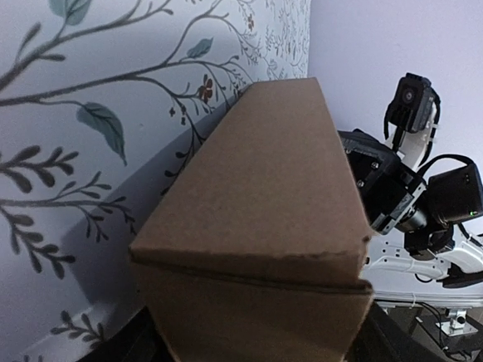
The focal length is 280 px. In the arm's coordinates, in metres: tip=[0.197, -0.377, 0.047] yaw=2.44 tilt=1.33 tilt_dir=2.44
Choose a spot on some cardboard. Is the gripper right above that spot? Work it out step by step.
Cardboard: pixel (248, 256)
Going straight down, the gripper lands at: (147, 275)
Error right in the image ≈ -0.022 m (measured in the arm's xy plane; from this camera angle, the point appears right of the landing spot)
Error up in the image ≈ 0.047 m
Image right, in the arm's axes = (cos(yaw), sin(yaw)) = (cos(2.44), sin(2.44)) = (-0.764, 0.645)
Image up, in the arm's axes = (-sin(yaw), cos(yaw)) = (-0.645, -0.764)
Move = error right * image right + error up * image up = -0.022 * (-0.764, 0.645) + 0.047 * (-0.645, -0.764) = (-0.014, -0.050) m
Target = tip + move = (0.197, -0.377) + (-0.014, -0.050) = (0.183, -0.427) m
Distance to move = sqrt((-0.014)^2 + (-0.050)^2) = 0.052 m
Lined up (within 0.02 m)? 0.052 >= 0.02, so no
